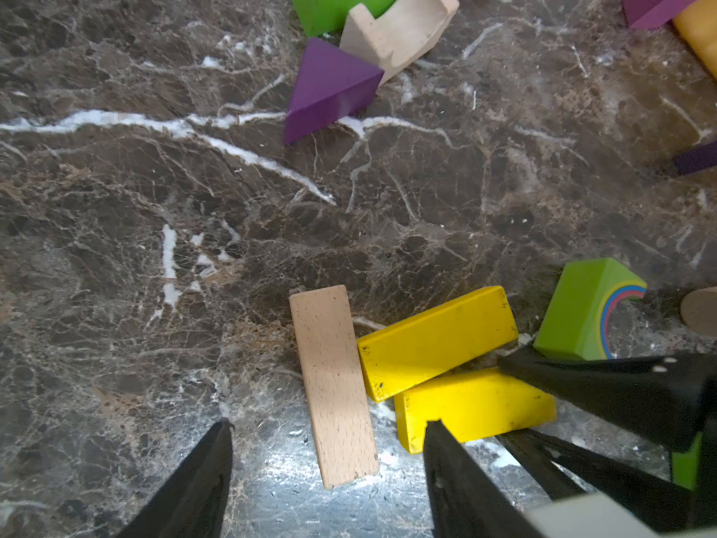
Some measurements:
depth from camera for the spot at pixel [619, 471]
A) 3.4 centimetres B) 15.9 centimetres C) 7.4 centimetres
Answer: B
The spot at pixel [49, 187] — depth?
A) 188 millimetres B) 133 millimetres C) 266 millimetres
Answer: B
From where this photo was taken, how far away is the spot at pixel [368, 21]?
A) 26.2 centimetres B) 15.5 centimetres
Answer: B
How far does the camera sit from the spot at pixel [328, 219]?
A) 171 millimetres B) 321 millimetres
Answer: A
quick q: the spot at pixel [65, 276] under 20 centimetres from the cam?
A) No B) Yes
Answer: B
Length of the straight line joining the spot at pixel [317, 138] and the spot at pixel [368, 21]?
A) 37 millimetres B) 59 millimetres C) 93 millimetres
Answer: B
